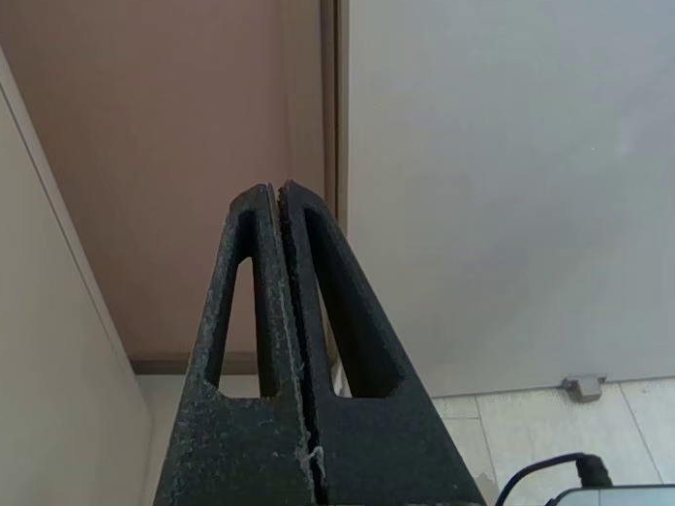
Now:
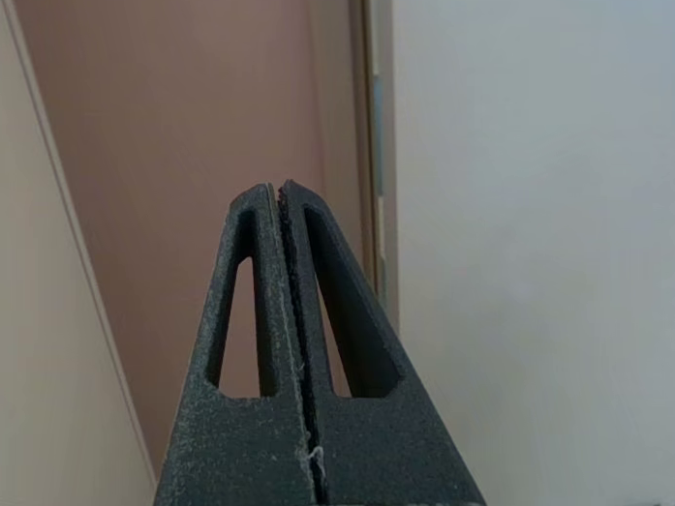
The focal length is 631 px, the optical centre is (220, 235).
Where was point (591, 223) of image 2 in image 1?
[576, 92]
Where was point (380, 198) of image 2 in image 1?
[337, 44]
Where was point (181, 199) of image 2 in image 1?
[133, 27]
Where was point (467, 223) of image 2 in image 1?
[433, 80]
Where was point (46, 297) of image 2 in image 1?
out of view
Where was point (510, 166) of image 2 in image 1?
[490, 18]
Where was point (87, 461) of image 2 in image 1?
[8, 289]
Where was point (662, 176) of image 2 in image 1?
[671, 43]
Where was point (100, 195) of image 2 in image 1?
[46, 17]
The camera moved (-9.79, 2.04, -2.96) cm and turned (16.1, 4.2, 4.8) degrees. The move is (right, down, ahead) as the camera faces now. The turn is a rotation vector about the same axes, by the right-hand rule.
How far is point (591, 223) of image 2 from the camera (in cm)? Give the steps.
Same point in image 1: (576, 92)
Lens distortion: small
Corrected for the turn = (576, 92) rotated by (-16.1, -4.2, -4.8) degrees = (503, 248)
Disparity in x = 503 − 591 = -88 px
Pixels from centre = 503 − 220 = 283 px
Depth = (focal length × move right − pixels from centre × move ahead) / disparity = (631 × (-9.79) − 283 × (-2.96)) / (-88) = (-6177.49 − (-837.68)) / (-88) = -5339.81 / (-88) = 60.7 cm
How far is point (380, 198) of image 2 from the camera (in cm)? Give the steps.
Same point in image 1: (337, 44)
Lens distortion: small
Corrected for the turn = (337, 44) rotated by (-16.1, -4.2, -4.8) degrees = (277, 221)
Disparity in x = 277 − 380 = -103 px
Pixels from centre = 277 − 220 = 57 px
Depth = (focal length × move right − pixels from centre × move ahead) / disparity = (631 × (-9.79) − 57 × (-2.96)) / (-103) = (-6177.49 − (-168.72)) / (-103) = -6008.77 / (-103) = 58.3 cm
